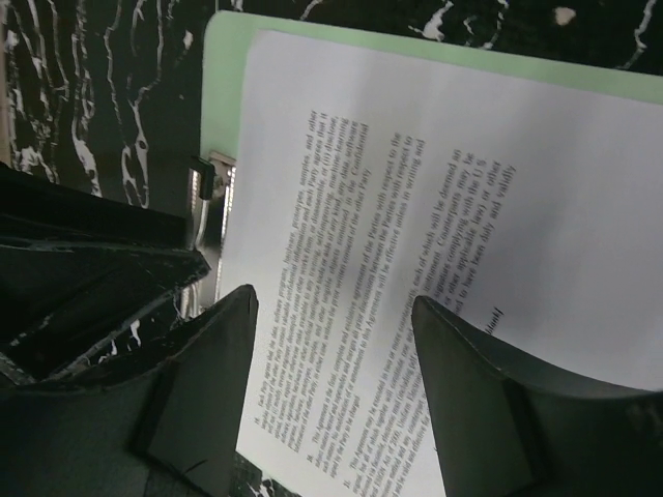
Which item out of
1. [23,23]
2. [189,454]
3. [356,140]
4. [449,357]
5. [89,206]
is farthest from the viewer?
[23,23]

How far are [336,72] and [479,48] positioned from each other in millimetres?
51

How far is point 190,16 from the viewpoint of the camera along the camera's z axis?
18.2 cm

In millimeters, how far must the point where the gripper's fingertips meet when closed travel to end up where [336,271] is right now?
22

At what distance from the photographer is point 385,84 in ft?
0.46

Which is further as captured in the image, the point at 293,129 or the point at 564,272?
the point at 293,129

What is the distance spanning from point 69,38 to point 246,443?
0.26 m

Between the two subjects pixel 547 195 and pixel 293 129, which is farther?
pixel 293 129

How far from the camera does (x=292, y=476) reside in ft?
0.70

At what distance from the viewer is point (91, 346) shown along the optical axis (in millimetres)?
167

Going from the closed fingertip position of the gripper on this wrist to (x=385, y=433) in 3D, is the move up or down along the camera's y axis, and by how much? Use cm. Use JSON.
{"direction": "down", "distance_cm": 5.9}

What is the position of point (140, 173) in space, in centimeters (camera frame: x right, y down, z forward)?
(-11.1, -4.5, 22.9)

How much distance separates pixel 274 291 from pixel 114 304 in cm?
6.8

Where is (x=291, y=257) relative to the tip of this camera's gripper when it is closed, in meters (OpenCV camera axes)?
(-0.018, -0.017, 0.030)

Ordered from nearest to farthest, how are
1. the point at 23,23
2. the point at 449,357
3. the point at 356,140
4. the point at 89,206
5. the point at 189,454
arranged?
the point at 189,454 < the point at 449,357 < the point at 356,140 < the point at 89,206 < the point at 23,23

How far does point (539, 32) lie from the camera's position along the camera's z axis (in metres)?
0.11

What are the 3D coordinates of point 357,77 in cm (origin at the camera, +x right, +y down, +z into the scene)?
(0.8, -6.3, 14.4)

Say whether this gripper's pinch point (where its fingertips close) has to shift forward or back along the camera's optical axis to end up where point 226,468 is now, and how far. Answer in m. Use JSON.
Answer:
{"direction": "back", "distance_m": 0.037}

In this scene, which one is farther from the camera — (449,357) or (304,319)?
(304,319)

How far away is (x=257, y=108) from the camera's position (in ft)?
0.56

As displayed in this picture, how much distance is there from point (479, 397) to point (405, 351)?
0.08m

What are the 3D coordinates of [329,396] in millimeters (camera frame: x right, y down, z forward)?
(-3, 66, 186)

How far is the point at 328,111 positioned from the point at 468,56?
5.3 centimetres

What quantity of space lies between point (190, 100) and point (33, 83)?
0.528 ft

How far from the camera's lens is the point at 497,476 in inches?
2.91

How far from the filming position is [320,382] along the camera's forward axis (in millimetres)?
187

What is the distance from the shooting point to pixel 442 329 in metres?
0.11
